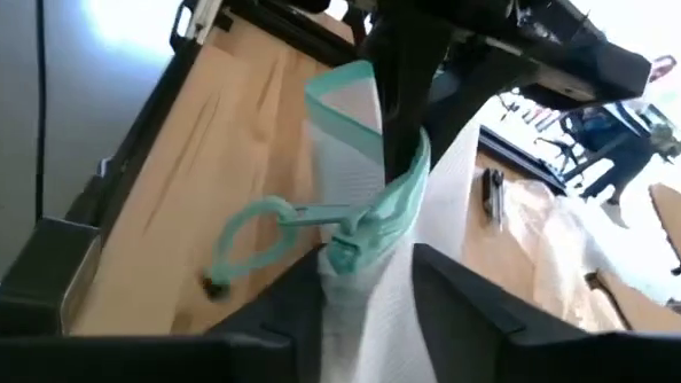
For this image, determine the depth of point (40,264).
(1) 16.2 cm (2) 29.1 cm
(1) 16.2 cm
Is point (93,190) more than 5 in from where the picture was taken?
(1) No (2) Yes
(2) Yes
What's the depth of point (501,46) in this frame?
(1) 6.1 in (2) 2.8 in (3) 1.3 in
(1) 6.1 in
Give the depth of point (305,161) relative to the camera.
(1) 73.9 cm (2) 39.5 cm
(2) 39.5 cm
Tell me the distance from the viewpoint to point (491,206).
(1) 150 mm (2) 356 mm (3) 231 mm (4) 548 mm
(4) 548 mm
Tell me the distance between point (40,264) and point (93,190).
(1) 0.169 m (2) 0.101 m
(2) 0.101 m
